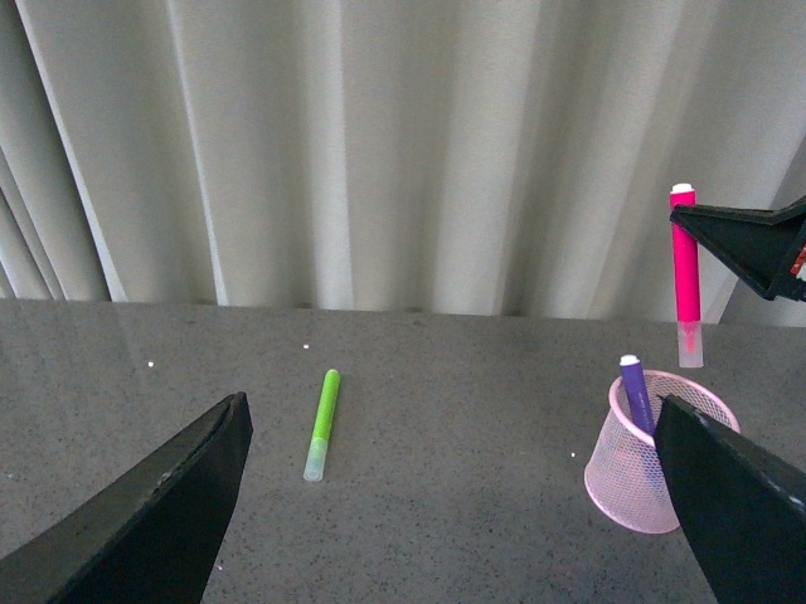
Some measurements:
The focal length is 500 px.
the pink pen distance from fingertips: 27.0 centimeters
